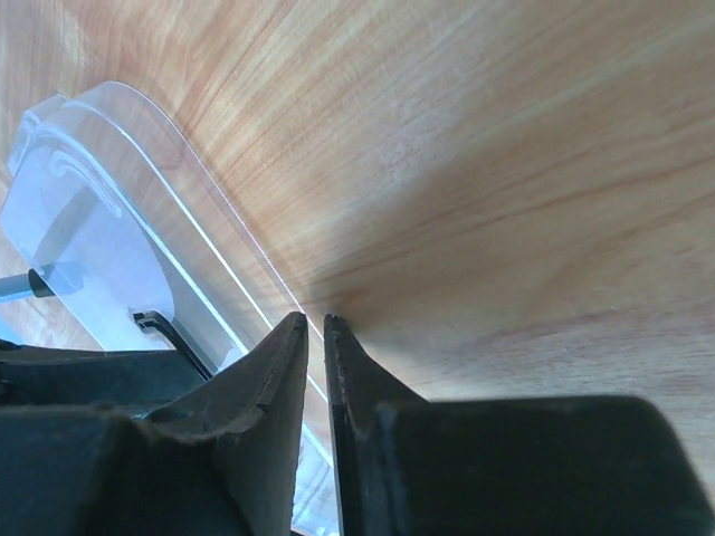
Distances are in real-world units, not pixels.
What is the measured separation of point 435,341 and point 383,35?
0.075 metres

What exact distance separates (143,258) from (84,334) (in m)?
0.256

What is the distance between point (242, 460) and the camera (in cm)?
6.3

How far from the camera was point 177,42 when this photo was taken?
112 millimetres

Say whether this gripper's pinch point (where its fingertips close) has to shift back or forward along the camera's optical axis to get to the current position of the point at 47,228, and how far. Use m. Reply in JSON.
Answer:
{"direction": "forward", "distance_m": 0.082}

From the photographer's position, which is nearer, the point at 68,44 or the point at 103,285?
the point at 68,44

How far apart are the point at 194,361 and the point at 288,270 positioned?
7.4 centimetres

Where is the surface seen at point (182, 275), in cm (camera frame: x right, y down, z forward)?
(-7.0, 0.3, 19.0)

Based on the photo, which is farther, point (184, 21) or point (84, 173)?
point (84, 173)

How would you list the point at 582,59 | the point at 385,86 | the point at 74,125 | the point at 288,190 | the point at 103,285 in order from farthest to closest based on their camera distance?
the point at 103,285 → the point at 74,125 → the point at 288,190 → the point at 385,86 → the point at 582,59

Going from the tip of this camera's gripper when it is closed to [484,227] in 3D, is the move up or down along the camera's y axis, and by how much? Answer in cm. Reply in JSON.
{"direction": "up", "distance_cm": 2.5}

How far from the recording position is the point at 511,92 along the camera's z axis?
2.99 inches

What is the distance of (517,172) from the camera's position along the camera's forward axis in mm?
84

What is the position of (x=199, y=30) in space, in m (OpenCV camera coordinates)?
(-0.036, -0.053, 0.105)

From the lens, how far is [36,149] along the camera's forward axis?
196 millimetres

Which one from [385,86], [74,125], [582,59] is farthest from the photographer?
[74,125]

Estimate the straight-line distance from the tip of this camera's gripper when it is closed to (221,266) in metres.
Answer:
0.045

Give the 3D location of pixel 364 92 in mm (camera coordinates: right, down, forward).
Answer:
(1, -34, 91)

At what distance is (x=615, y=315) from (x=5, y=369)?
0.665 feet

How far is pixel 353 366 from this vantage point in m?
0.098

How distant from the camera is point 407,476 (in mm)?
31

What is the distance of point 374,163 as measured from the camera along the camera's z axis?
0.101m

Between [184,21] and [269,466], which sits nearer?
[269,466]

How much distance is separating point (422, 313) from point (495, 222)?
1.44 inches

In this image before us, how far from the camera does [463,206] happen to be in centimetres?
9.5

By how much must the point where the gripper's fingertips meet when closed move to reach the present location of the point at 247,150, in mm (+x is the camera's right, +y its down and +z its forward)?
(-16, -47, -27)

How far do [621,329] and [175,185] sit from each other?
5.15 inches
